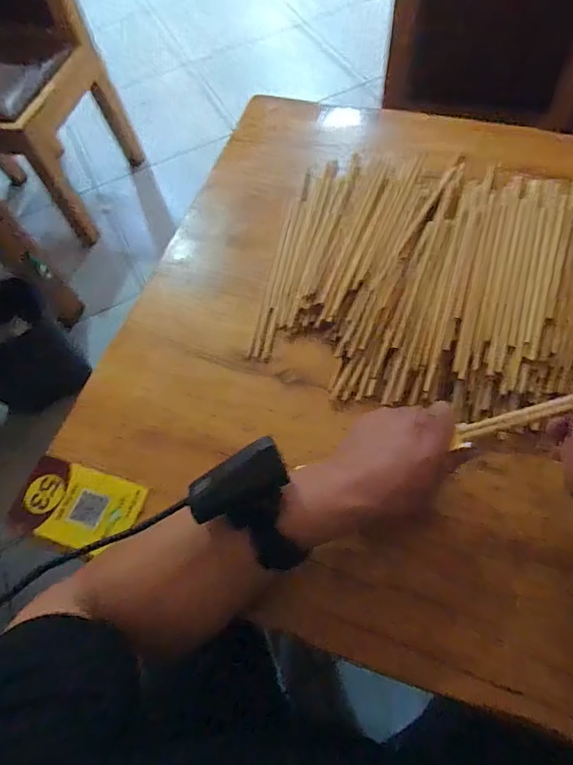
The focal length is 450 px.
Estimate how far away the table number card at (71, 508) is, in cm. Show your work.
Endpoints: (22, 488), (133, 526)
True size ≈ 11.3 cm
Size in pixels = √((133 - 22)² + (526 - 488)²) = 117 px
Depth = focal length · true size / size in pixels = 450 · 11.3 / 117 = 43.5 cm
